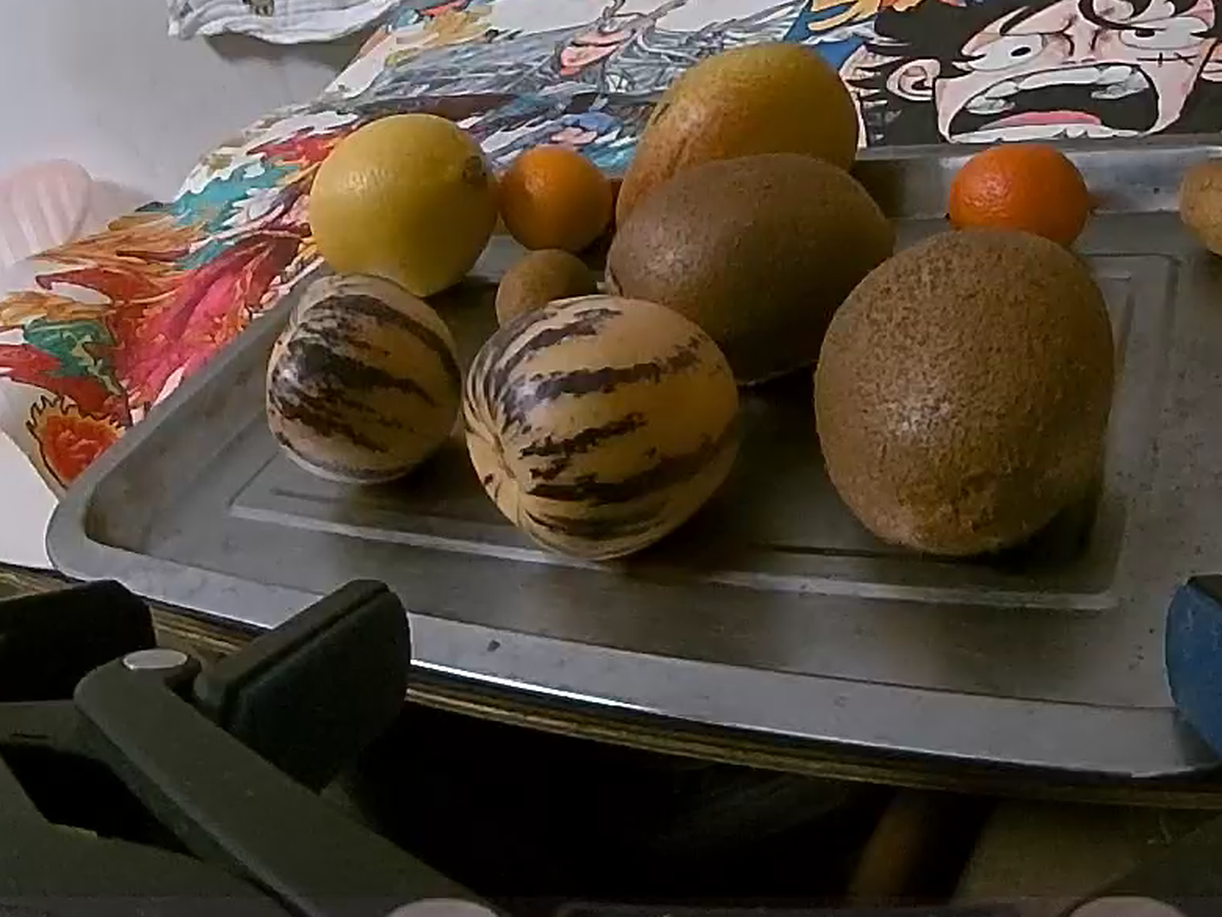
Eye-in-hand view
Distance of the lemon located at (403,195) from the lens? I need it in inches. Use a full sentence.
The lemon located at (403,195) appears at a camera distance of 12.8 in.
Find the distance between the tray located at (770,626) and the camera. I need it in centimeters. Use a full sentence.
The camera is separated from the tray located at (770,626) by 20.5 cm.
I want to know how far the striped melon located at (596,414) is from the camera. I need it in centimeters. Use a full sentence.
Measured from the camera, the striped melon located at (596,414) is 20.0 cm away.
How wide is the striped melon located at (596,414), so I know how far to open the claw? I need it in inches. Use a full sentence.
In reality, the striped melon located at (596,414) is 2.0 in wide.
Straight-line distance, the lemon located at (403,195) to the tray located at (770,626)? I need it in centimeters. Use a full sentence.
The tray located at (770,626) lies at a distance from the lemon located at (403,195) of about 18.6 cm.
